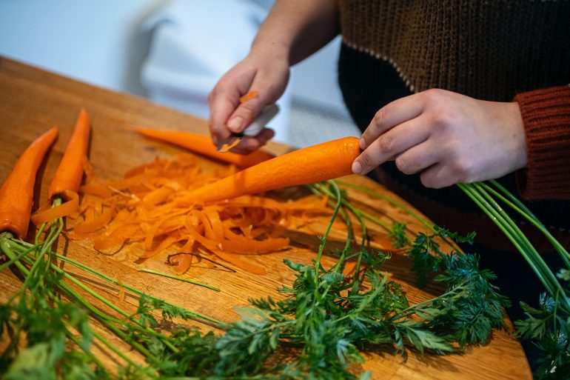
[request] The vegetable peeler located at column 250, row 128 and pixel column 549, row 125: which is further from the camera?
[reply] The vegetable peeler located at column 250, row 128 lies farther out.
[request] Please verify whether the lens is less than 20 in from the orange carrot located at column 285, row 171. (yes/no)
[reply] No
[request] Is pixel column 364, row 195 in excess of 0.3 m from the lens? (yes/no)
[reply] Yes
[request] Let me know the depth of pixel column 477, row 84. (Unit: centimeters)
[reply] Maybe 65.8 cm.
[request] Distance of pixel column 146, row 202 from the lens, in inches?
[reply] Roughly 27.5 in.
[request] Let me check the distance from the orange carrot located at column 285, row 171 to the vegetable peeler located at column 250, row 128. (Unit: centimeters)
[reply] About 7.0 cm apart.
